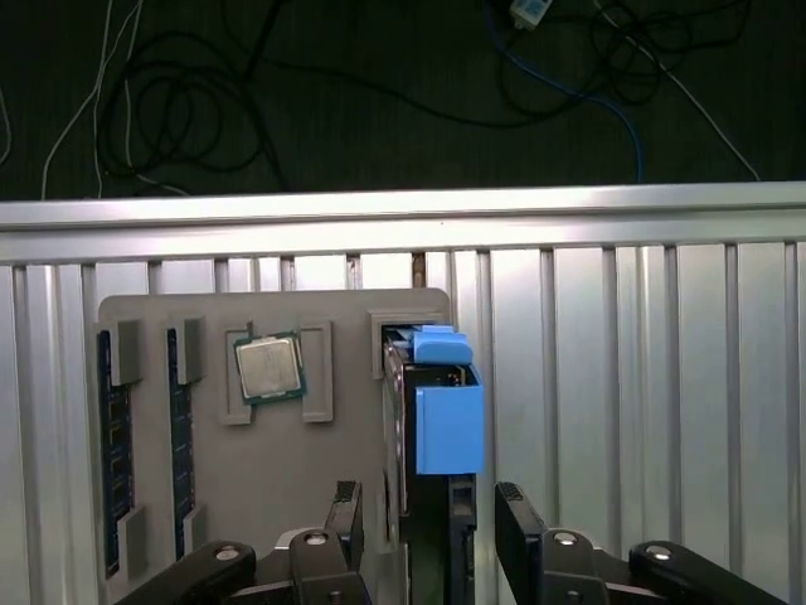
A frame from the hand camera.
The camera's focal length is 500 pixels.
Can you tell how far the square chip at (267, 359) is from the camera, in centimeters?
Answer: Roughly 28.3cm from the viewpoint.
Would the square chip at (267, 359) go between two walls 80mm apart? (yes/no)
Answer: yes
